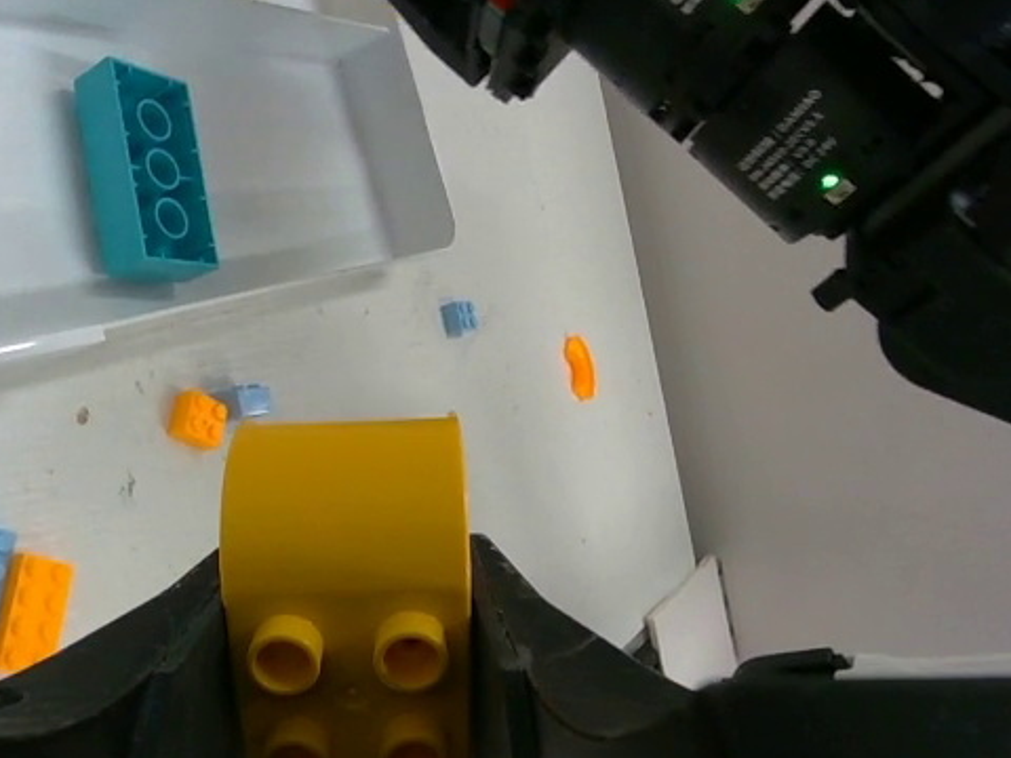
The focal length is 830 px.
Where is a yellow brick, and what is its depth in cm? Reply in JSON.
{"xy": [346, 529], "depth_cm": 10.8}
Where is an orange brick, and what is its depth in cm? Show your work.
Pixel: (28, 634)
Edges: (1, 607), (61, 627)
Apparent size = √((61 − 1)² + (627 − 607)²) = 63 px
Real size ≈ 1.7 cm
Depth = focal length × real size ÷ apparent size = 830 × 1.7 ÷ 63 = 22.4 cm
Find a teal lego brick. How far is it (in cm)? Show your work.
Pixel: (135, 114)
Edges: (127, 63), (163, 281)
Apparent size = √((163 − 127)² + (281 − 63)²) = 221 px
Real size ≈ 6.7 cm
Depth = focal length × real size ÷ apparent size = 830 × 6.7 ÷ 221 = 25.2 cm
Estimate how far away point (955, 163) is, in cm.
22.9
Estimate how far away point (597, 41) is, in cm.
25.7
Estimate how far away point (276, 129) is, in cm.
34.4
